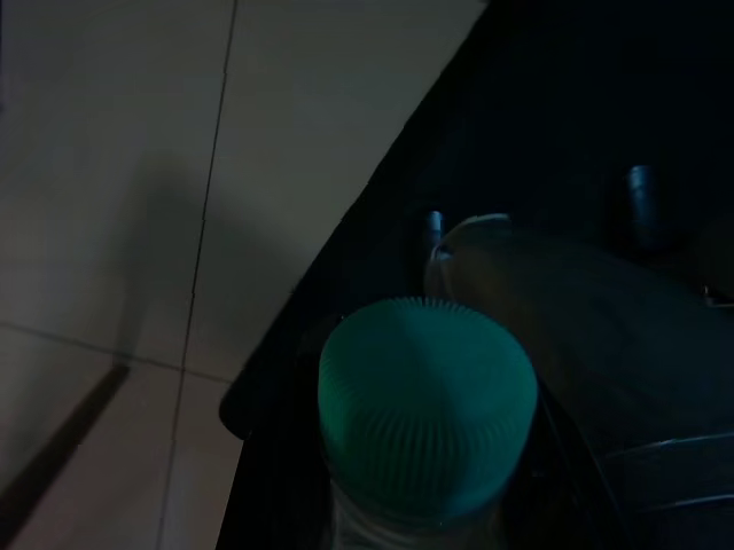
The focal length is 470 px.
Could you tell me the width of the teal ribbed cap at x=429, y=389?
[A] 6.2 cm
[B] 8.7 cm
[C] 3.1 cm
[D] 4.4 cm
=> [C]
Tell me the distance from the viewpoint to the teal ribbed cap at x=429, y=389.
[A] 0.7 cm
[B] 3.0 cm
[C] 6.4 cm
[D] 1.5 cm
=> [C]
